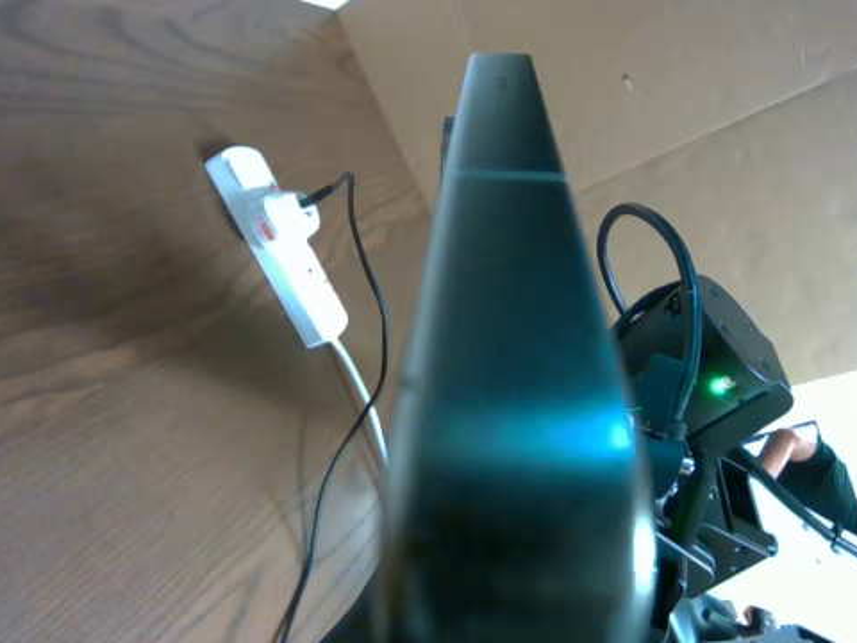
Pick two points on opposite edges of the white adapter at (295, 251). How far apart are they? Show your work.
True size ≈ 20.3 cm
Opposite edges: (235, 146), (341, 331)
Size in the image = √((341 − 235)² + (331 − 146)²) = 213 px
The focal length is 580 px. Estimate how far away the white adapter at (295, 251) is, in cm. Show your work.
Depth = focal length × true size ÷ size in the image = 580 × 20.3 ÷ 213 = 55.3 cm
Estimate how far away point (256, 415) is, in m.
0.498
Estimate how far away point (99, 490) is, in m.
0.364
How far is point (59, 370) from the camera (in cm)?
36.6
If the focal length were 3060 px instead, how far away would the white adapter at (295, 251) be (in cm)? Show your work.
Depth = focal length × true size ÷ size in the image = 3060 × 20.3 ÷ 213 = 291.6 cm
